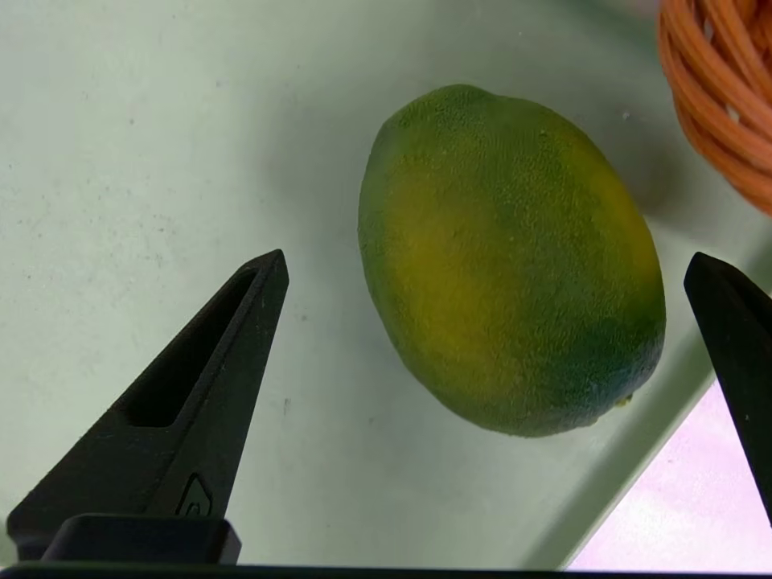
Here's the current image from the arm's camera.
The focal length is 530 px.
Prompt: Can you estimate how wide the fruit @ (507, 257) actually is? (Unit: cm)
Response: I'd put it at 5.9 cm.

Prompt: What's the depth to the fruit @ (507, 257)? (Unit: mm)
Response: 99 mm.

